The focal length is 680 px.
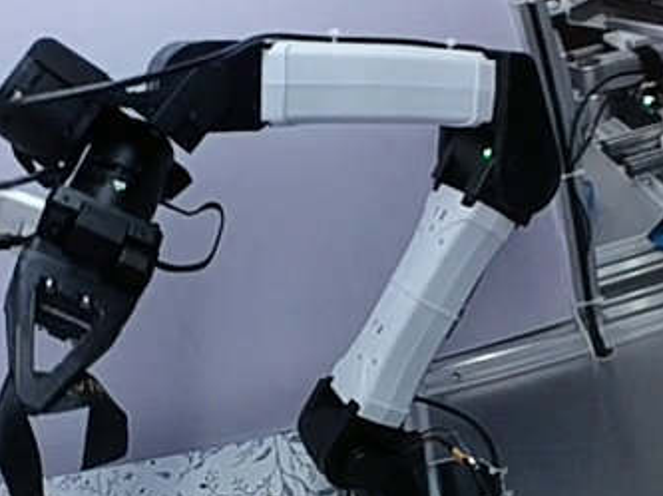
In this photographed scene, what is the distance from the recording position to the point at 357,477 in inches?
20.53

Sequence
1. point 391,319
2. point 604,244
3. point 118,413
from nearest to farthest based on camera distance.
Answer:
point 118,413, point 391,319, point 604,244

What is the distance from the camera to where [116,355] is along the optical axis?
797mm

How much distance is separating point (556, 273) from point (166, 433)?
52.1 cm

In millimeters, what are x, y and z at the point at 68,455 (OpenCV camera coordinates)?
(-360, 285, 857)

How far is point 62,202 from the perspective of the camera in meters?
0.320

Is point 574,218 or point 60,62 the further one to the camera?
point 574,218

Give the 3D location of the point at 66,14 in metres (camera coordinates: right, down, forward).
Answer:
(-0.260, -0.235, 0.615)

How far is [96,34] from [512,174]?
1.382ft

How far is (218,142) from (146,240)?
0.355 meters

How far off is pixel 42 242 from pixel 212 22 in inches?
14.26

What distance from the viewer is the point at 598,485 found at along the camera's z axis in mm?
560

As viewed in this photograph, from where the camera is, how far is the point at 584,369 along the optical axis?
70.0 cm

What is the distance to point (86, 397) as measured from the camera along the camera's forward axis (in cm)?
31.6

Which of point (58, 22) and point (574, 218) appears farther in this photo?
point (574, 218)

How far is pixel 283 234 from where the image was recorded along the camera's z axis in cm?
72.2

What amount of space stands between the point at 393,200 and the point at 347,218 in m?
0.052

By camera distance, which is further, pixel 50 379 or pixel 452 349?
pixel 452 349

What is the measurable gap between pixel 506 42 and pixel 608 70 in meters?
0.104

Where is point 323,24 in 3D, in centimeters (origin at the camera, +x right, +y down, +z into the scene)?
(-0.6, -21.0, 61.8)

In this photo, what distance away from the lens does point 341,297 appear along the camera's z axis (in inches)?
29.78

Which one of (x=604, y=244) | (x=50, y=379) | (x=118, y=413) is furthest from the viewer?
(x=604, y=244)

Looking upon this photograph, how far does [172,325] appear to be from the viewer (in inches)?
30.51
